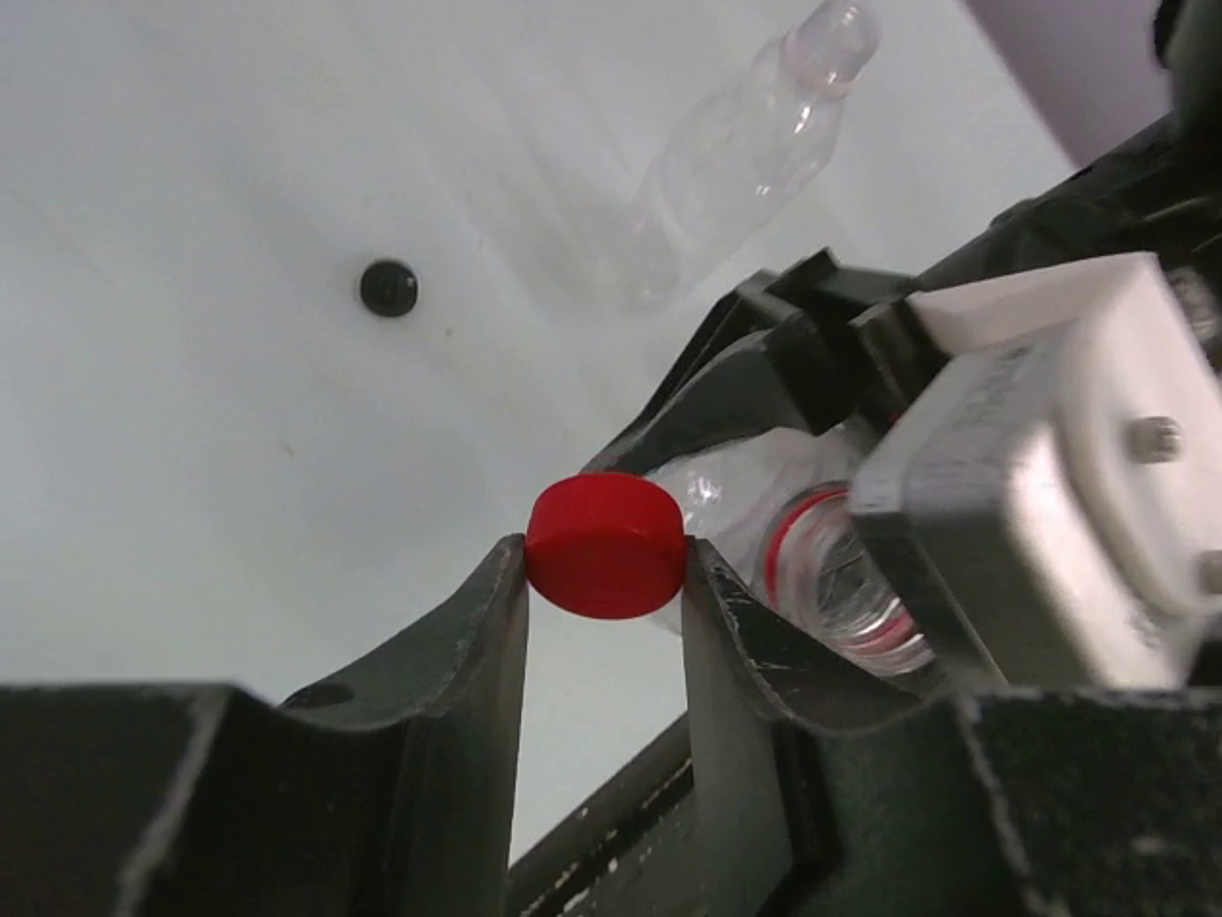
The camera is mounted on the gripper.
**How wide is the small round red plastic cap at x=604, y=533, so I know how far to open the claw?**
1.2 inches.

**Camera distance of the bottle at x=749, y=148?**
12.3 inches.

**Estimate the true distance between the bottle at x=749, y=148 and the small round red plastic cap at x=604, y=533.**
9.4 inches.

